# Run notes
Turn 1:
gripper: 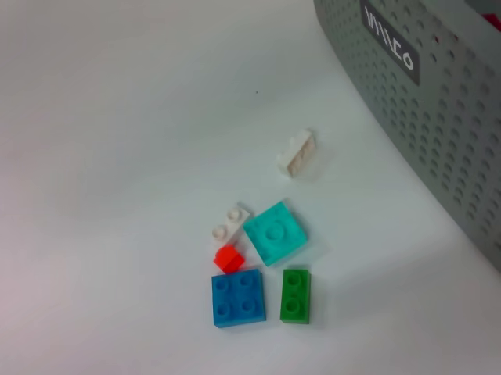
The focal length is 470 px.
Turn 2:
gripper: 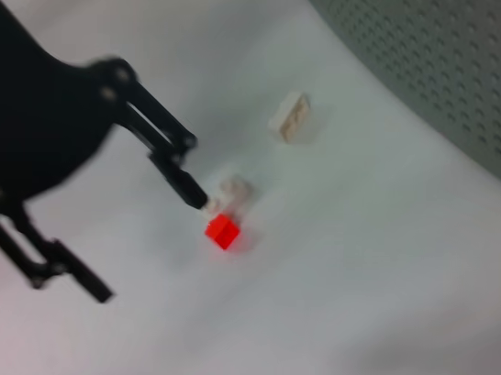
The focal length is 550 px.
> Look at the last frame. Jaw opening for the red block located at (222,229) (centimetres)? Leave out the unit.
1.8
